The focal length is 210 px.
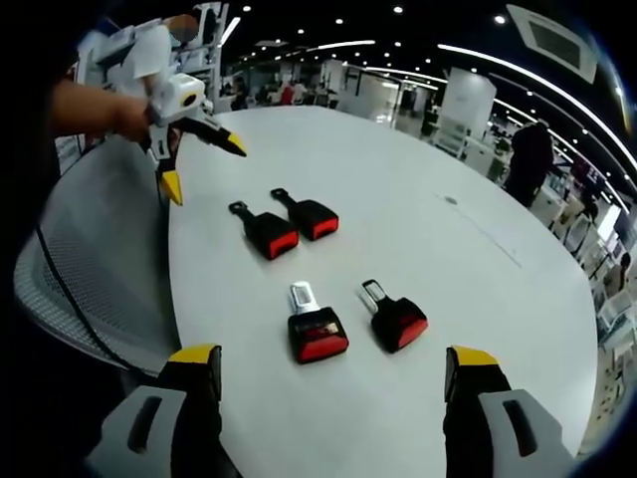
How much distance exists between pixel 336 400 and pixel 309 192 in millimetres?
362

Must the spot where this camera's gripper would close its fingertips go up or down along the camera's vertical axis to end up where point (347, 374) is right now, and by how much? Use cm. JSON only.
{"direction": "down", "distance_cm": 6.6}

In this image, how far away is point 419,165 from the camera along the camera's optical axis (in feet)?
2.17

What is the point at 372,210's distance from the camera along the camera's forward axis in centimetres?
39.5

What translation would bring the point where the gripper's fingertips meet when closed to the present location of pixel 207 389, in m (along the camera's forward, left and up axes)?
(-0.065, 0.052, 0.004)

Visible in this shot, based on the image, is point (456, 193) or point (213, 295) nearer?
point (213, 295)

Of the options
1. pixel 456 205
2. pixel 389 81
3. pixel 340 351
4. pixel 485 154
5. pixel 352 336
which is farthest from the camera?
pixel 389 81

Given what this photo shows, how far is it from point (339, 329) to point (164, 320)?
0.701 ft

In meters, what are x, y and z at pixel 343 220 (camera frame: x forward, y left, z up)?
(0.360, -0.032, 0.045)

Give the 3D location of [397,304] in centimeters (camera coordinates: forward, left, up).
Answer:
(21.8, -8.0, -6.3)

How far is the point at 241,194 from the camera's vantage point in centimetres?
38.8

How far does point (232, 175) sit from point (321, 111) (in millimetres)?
1241

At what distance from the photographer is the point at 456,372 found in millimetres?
68

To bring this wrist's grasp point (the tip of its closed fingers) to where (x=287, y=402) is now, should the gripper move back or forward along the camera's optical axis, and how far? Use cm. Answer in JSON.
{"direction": "forward", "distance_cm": 2.9}

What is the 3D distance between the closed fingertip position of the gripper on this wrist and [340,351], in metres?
0.07

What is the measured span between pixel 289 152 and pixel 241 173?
0.617 feet

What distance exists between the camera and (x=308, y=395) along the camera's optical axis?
0.16 m

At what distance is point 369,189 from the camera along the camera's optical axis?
45.6 centimetres

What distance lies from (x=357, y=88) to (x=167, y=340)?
17.354ft

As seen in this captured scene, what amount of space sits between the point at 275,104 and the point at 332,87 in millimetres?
1472

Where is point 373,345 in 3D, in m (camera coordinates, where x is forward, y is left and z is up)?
(0.208, -0.053, -0.107)

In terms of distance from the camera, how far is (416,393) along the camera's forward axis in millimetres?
167

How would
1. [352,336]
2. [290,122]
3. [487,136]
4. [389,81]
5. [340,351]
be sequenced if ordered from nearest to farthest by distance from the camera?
[340,351]
[352,336]
[290,122]
[487,136]
[389,81]

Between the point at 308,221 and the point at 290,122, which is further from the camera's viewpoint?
the point at 290,122

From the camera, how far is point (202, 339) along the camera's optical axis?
0.18 meters

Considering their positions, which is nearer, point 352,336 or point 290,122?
point 352,336

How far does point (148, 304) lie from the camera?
19.0cm
